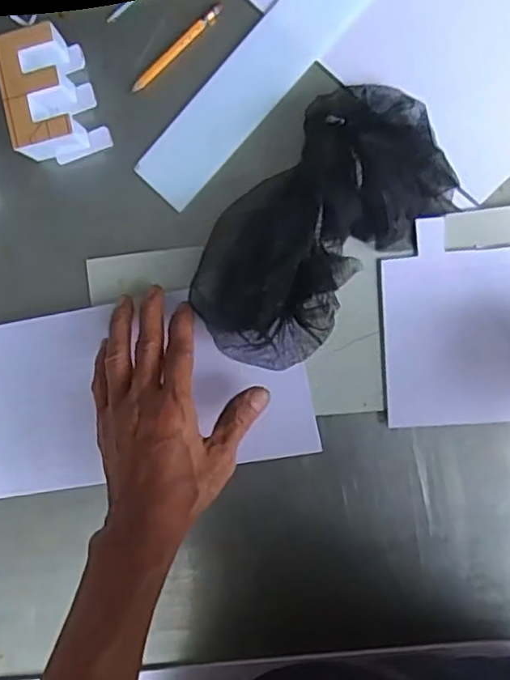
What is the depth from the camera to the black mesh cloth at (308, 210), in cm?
45.1
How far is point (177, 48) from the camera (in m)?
0.48
